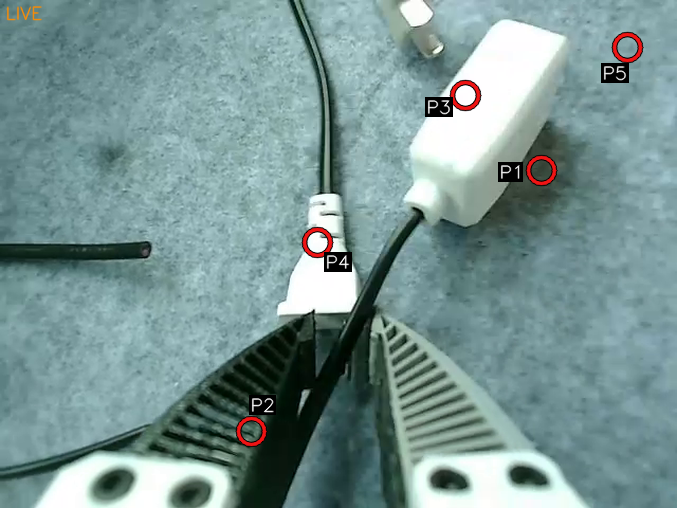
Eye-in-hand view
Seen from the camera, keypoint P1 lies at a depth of 13.6 centimetres.
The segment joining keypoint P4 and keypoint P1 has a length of 6.7 centimetres.
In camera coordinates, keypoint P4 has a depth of 12.9 centimetres.
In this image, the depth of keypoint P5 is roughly 14.4 centimetres.
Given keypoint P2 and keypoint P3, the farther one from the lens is keypoint P3.
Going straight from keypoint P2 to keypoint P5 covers 15.2 centimetres.
